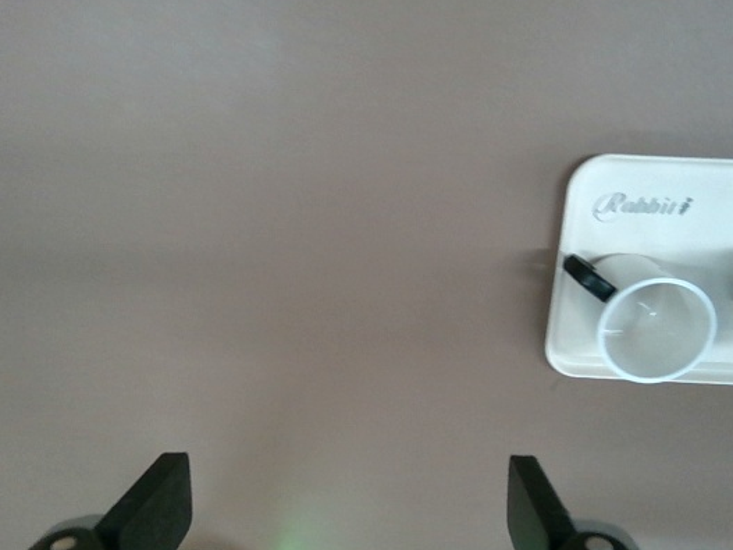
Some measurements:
1. Left/right offset of the cup near x=654, y=330 with respect to the end effector? [meters]
0.272 right
2. Suppose you drive the end effector forward by 0.5 m. Would you still come up short of the cup near x=654, y=330?
no
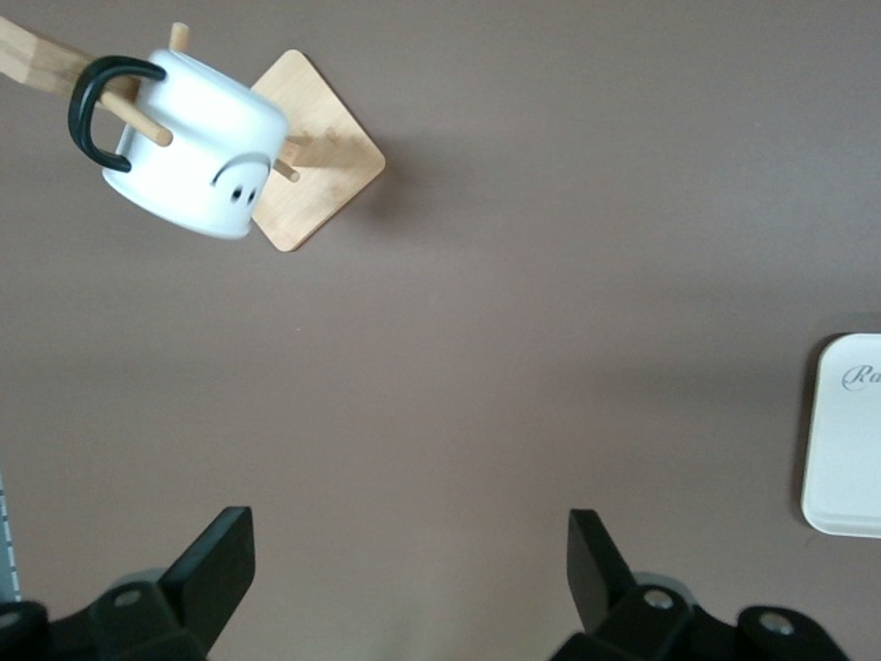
3. Left/right offset of the cup near x=193, y=145 with respect to the end effector? [meters]
0.138 left
4. Suppose you drive the end effector forward by 0.07 m. Would you still come up short of the cup near x=193, y=145?
yes
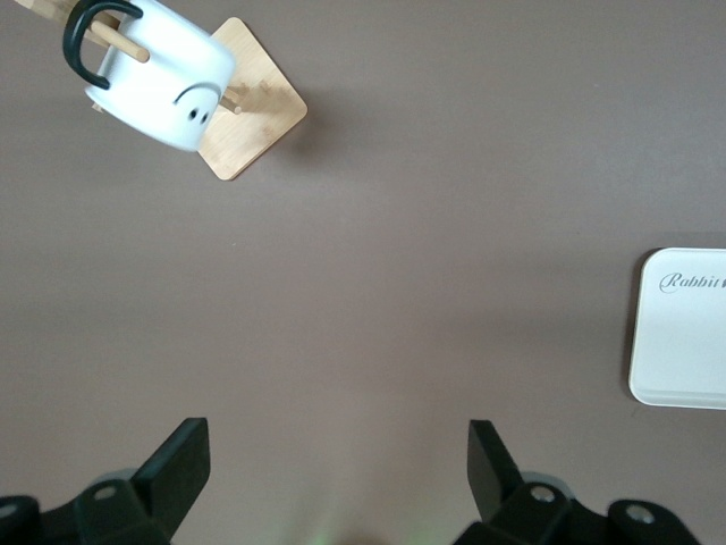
5. Left/right offset of the cup with respect to the end effector? [meters]
0.147 left
6. Suppose you drive the end effector forward by 0.1 m. Would you still come up short of the cup?
yes
